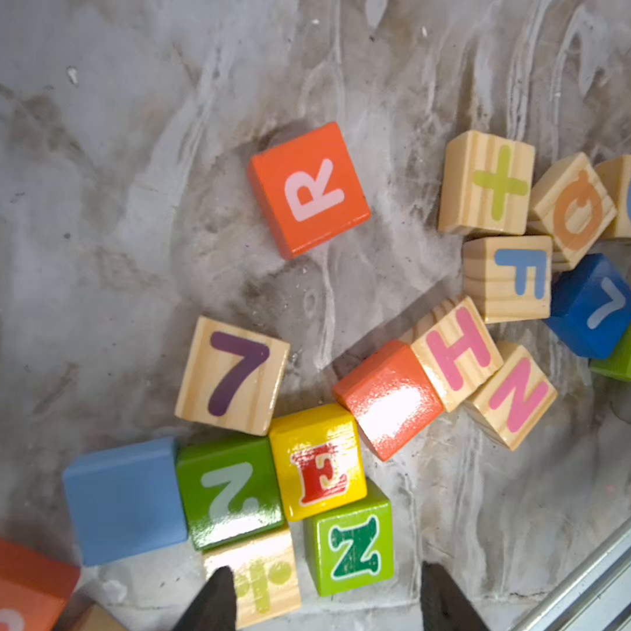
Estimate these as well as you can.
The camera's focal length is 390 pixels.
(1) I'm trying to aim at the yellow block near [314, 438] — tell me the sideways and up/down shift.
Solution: Left by 0.006 meters, then up by 0.009 meters.
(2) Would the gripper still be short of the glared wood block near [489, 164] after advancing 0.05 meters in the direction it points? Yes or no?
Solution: Yes.
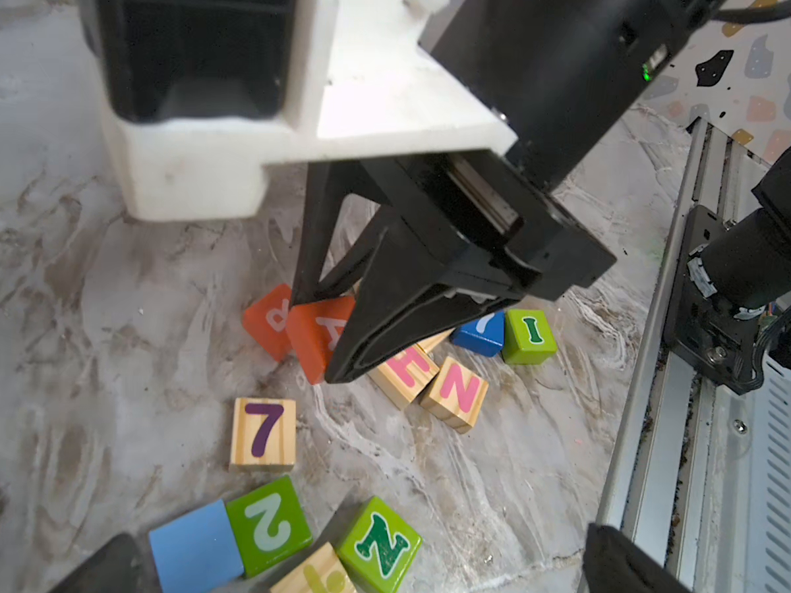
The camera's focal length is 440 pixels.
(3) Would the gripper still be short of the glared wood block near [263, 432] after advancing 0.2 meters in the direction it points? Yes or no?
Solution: No.
